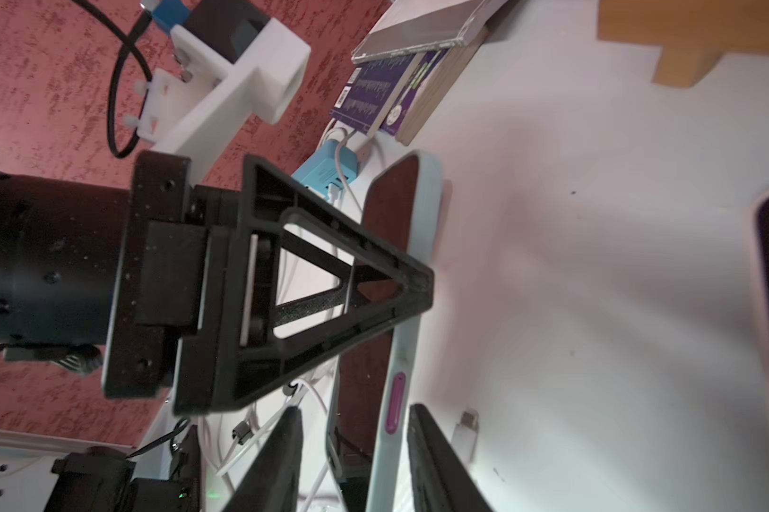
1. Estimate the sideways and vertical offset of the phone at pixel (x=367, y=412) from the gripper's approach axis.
It's 0.6 centimeters right and 3.2 centimeters down in the gripper's frame.
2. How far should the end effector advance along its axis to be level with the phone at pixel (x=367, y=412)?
That'd be 2.9 centimeters.
